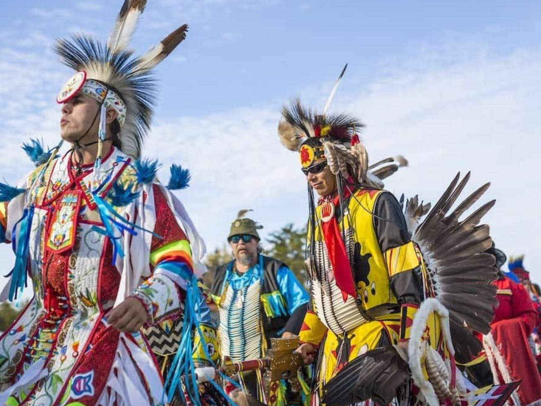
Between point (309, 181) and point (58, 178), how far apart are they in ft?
4.61

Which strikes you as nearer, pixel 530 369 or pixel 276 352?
pixel 276 352

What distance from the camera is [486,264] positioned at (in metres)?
3.85

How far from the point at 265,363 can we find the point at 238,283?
2.64 m

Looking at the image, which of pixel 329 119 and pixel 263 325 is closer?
pixel 329 119

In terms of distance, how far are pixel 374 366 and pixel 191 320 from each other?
87 cm

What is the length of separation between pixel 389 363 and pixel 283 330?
3.39 meters

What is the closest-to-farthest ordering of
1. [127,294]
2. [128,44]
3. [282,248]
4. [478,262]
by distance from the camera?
1. [127,294]
2. [128,44]
3. [478,262]
4. [282,248]

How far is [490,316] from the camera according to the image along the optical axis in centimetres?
382

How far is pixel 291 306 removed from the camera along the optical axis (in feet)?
21.7

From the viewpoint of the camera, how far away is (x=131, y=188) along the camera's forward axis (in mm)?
2897

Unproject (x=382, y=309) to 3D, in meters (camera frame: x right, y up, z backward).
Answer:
(0.54, -0.52, -3.60)

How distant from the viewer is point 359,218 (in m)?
3.70

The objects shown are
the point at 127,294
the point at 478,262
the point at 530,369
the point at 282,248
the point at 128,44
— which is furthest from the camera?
the point at 282,248

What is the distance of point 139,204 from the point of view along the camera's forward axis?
9.39 ft

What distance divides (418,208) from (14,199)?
7.41 ft

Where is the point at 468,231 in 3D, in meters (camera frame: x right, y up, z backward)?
(1.06, -0.15, -3.96)

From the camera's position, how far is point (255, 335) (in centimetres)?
652

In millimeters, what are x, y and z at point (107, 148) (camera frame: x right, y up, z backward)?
(-668, 224, -3056)

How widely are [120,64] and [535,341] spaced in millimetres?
6096

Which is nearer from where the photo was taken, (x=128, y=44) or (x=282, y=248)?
(x=128, y=44)

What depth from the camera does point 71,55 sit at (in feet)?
10.7

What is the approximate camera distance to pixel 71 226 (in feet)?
9.35
